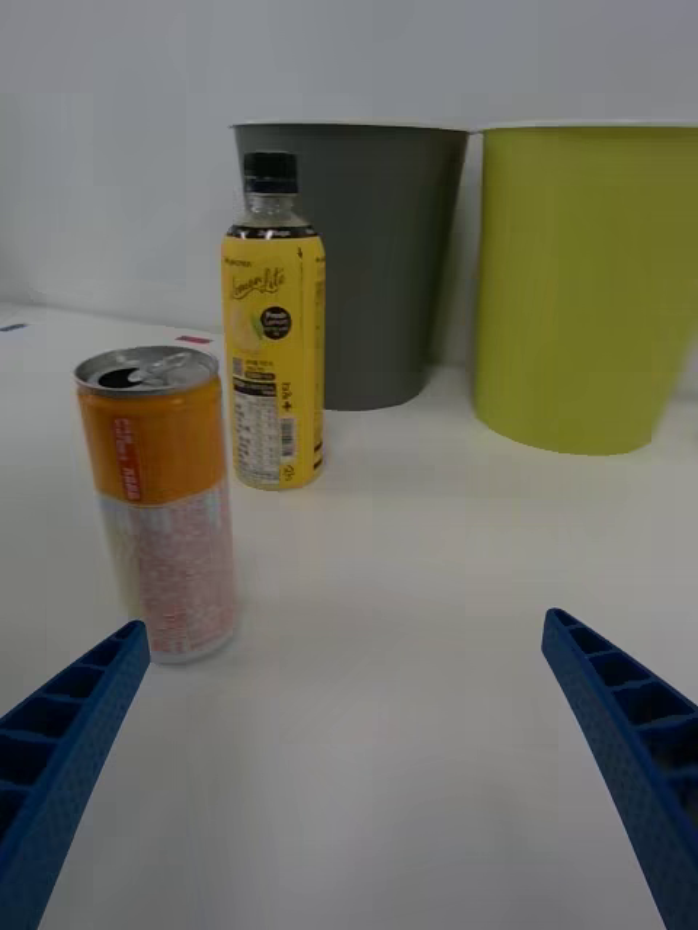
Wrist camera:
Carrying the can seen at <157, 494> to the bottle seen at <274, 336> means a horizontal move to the right in the frame.
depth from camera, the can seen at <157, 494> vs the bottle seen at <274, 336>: closer
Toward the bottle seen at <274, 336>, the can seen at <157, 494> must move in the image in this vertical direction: up.
